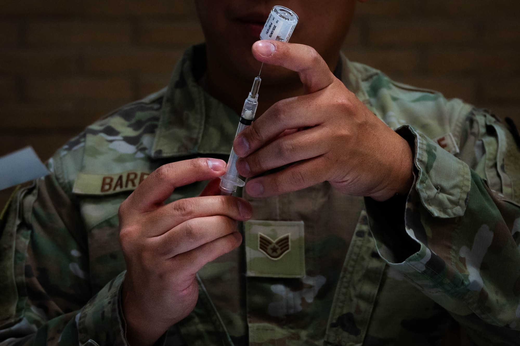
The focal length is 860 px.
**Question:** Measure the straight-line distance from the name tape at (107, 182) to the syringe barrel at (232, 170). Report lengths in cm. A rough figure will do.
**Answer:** 21 cm

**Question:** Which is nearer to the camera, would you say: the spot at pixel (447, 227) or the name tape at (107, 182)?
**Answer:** the spot at pixel (447, 227)

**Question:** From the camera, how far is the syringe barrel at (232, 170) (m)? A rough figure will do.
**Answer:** 0.70 m

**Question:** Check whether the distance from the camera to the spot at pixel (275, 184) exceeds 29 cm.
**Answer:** yes

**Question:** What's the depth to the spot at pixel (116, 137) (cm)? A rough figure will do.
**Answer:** 91 cm

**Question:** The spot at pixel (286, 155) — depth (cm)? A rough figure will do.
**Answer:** 66 cm

